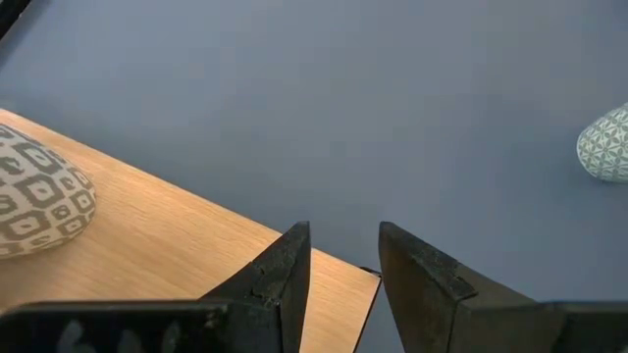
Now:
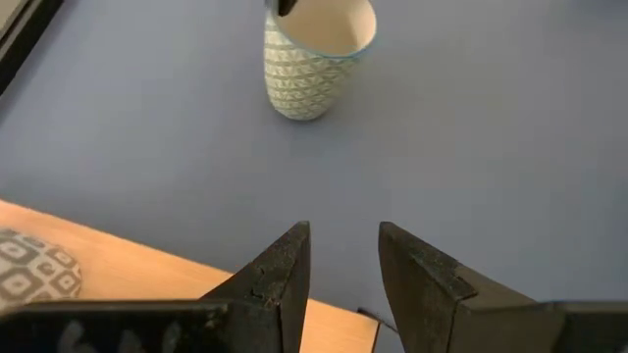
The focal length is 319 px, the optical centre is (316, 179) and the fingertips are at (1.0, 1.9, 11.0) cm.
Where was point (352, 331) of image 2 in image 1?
[354, 285]
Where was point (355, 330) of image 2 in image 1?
[357, 284]
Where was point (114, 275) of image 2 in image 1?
[128, 202]
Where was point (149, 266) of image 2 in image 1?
[163, 198]
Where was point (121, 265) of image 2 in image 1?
[135, 194]
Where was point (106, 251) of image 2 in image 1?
[120, 179]
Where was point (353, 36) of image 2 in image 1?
out of view
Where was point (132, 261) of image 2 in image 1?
[147, 191]
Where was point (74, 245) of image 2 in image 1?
[90, 169]
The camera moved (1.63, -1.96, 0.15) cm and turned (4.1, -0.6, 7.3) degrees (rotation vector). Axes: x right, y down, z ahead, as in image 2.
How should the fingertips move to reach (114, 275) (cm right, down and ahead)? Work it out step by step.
Match in image 1: (128, 202)
Lens distortion: small
Without the rotation = (128, 202) rotated by (-4.1, 0.6, -7.3) degrees = (136, 249)
Parallax in y = 249 - 275 = -26 px
Pixels from centre = 249 - 179 = 70 px
Depth = (focal length * move down - pixels from centre * move ahead) / parallax = (319 * (-1.96) - 70 * 0.15) / (-26) = (-625.24 - 10.5) / (-26) = -635.74 / (-26) = 24.5 cm
Right of the camera ~ -15.8 cm
Down from the camera ~ 7.4 cm
Offset = (right, down, depth) - fingertips = (-15.8, 7.4, 24.5) - (1.0, 1.9, 11.0) = (-16.8, 5.5, 13.5) cm
Between the fingers? no
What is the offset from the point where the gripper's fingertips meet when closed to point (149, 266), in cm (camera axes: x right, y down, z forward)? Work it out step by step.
Match in image 1: (163, 198)
Lens distortion: small
Without the rotation = (163, 198) rotated by (-4.1, 0.6, -7.3) degrees = (171, 240)
Parallax in y = 240 - 266 = -26 px
Pixels from centre = 240 - 179 = 61 px
Depth = (focal length * move down - pixels from centre * move ahead) / parallax = (319 * (-1.96) - 61 * 0.15) / (-26) = (-625.24 - 9.15) / (-26) = -634.39 / (-26) = 24.4 cm
Right of the camera = (x - centre x) * depth / focal length = (149 - 316) * 24.4 / 319 = -12.8 cm
Down from the camera = (y - centre y) * depth / focal length = (266 - 179) * 24.4 / 319 = 6.7 cm
Offset = (right, down, depth) - fingertips = (-12.8, 6.7, 24.4) - (1.0, 1.9, 11.0) = (-13.8, 4.8, 13.4) cm
Between the fingers? no
